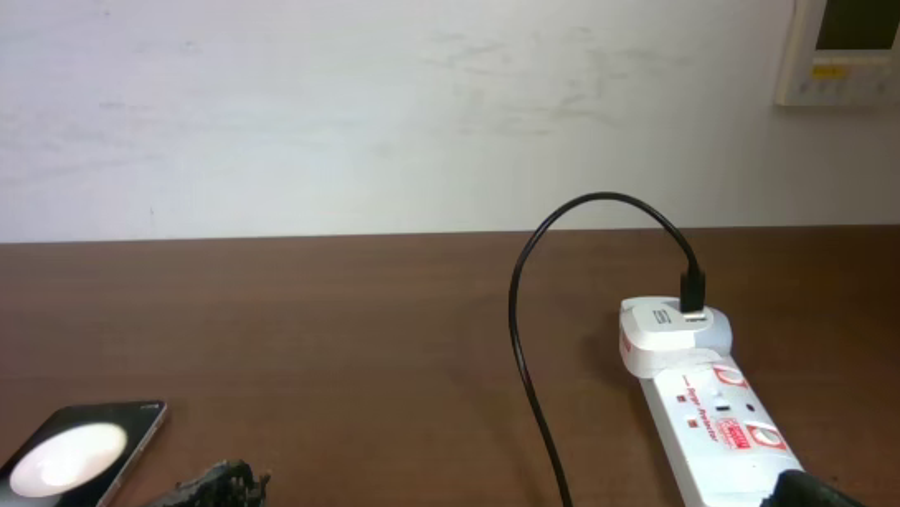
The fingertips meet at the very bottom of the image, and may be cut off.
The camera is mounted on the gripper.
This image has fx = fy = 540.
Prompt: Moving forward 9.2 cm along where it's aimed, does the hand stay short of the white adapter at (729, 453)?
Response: yep

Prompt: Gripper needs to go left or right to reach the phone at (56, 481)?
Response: left

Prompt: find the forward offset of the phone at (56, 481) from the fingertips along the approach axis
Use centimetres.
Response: about 15.6 cm

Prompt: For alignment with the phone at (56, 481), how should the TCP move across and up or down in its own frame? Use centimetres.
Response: left 26.1 cm, down 14.9 cm

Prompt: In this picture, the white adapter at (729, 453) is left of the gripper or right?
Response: right

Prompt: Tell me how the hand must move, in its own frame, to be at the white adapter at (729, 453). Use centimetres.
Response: right 11.6 cm, down 13.0 cm, forward 16.1 cm

